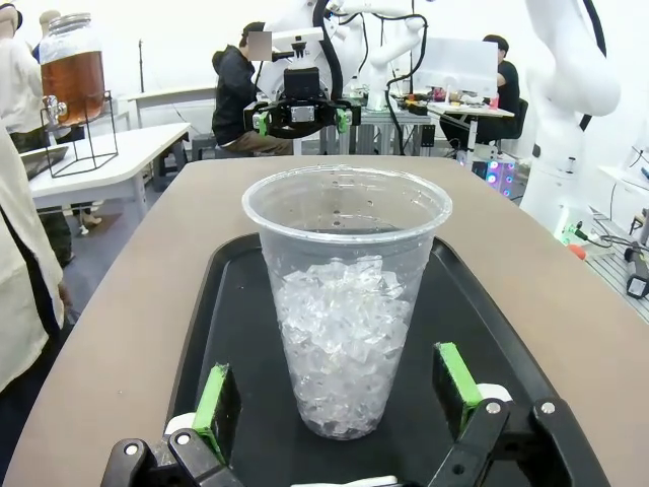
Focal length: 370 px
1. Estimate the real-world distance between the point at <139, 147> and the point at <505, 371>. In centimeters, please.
Approximately 94.1 centimeters.
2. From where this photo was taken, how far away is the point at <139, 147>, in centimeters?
Approximately 82.8 centimeters.
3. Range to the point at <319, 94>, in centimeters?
Roughly 48.2 centimeters from the viewpoint.
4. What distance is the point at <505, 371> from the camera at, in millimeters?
265 millimeters from the camera.
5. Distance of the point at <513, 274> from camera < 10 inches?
No
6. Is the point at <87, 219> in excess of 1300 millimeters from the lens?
Yes
